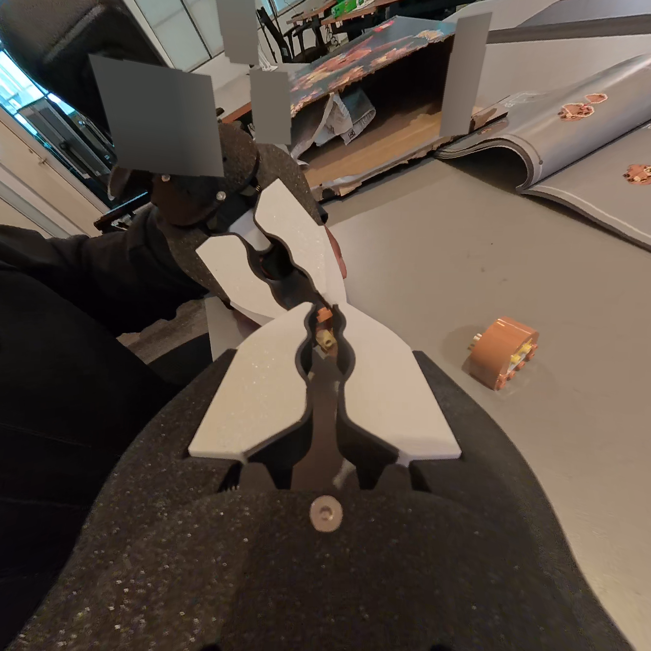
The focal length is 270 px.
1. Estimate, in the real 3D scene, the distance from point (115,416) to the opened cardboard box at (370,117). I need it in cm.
47.1 cm
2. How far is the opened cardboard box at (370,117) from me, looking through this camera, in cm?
39.5 cm
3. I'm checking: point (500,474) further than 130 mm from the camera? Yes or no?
no
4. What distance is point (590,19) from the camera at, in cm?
36.4 cm
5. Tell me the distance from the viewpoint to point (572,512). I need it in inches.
4.5 in
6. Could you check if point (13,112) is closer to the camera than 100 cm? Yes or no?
no
